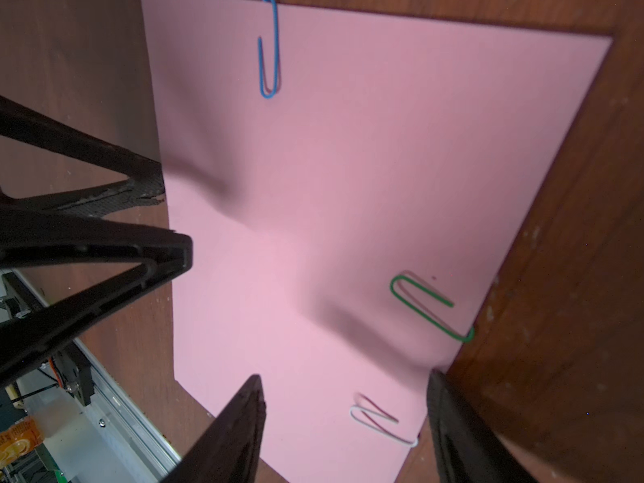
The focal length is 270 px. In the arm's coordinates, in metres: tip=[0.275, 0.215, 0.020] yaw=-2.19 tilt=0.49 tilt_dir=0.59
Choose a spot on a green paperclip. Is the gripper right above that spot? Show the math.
Green paperclip: at (432, 308)
Where the gripper would land: (366, 362)
Offset right in the picture ≈ 0.022 m
Offset up in the picture ≈ 0.029 m
Picture right, in the arm's axes = (cos(yaw), sin(yaw)) = (cos(-2.19), sin(-2.19)) = (-0.580, -0.814)
Picture up, in the arm's axes = (-sin(yaw), cos(yaw)) = (0.814, -0.580)
Move = offset right * picture right + offset up * picture up = 0.022 * (-0.580, -0.814) + 0.029 * (0.814, -0.580) = (0.011, -0.035) m
Goal = tip + move = (0.275, 0.215) + (0.011, -0.035) = (0.286, 0.180) m
Length of the move = sqrt(0.011^2 + (-0.035)^2) = 0.037 m
Lined up (within 0.02 m)? 0.037 >= 0.02, so no
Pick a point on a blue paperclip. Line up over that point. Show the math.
Blue paperclip: at (270, 51)
Where the gripper would land: (366, 362)
Offset right in the picture ≈ -0.038 m
Offset up in the picture ≈ 0.105 m
Picture right, in the arm's axes = (cos(yaw), sin(yaw)) = (cos(-2.19), sin(-2.19)) = (-0.580, -0.814)
Picture up, in the arm's axes = (-sin(yaw), cos(yaw)) = (0.814, -0.580)
Move = offset right * picture right + offset up * picture up = -0.038 * (-0.580, -0.814) + 0.105 * (0.814, -0.580) = (0.108, -0.030) m
Goal = tip + move = (0.275, 0.215) + (0.108, -0.030) = (0.383, 0.185) m
Length of the move = sqrt(0.108^2 + (-0.030)^2) = 0.112 m
Lined up before the move (within 0.02 m)? 0.112 >= 0.02, so no
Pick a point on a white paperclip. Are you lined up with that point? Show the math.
White paperclip: at (383, 422)
Where the gripper would land: (366, 362)
Offset right in the picture ≈ 0.008 m
Offset up in the picture ≈ -0.025 m
Picture right, in the arm's axes = (cos(yaw), sin(yaw)) = (cos(-2.19), sin(-2.19)) = (-0.580, -0.814)
Picture up, in the arm's axes = (-sin(yaw), cos(yaw)) = (0.814, -0.580)
Move = offset right * picture right + offset up * picture up = 0.008 * (-0.580, -0.814) + (-0.025) * (0.814, -0.580) = (-0.025, 0.008) m
Goal = tip + move = (0.275, 0.215) + (-0.025, 0.008) = (0.250, 0.223) m
Length of the move = sqrt((-0.025)^2 + 0.008^2) = 0.026 m
Lined up (within 0.02 m)? 0.026 >= 0.02, so no
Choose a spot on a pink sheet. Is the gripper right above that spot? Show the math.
Pink sheet: at (352, 186)
Where the gripper would land: (366, 362)
Offset right in the picture ≈ -0.006 m
Offset up in the picture ≈ 0.064 m
Picture right, in the arm's axes = (cos(yaw), sin(yaw)) = (cos(-2.19), sin(-2.19)) = (-0.580, -0.814)
Picture up, in the arm's axes = (-sin(yaw), cos(yaw)) = (0.814, -0.580)
Move = offset right * picture right + offset up * picture up = -0.006 * (-0.580, -0.814) + 0.064 * (0.814, -0.580) = (0.056, -0.032) m
Goal = tip + move = (0.275, 0.215) + (0.056, -0.032) = (0.331, 0.183) m
Length of the move = sqrt(0.056^2 + (-0.032)^2) = 0.064 m
Lined up (within 0.02 m)? 0.064 >= 0.02, so no
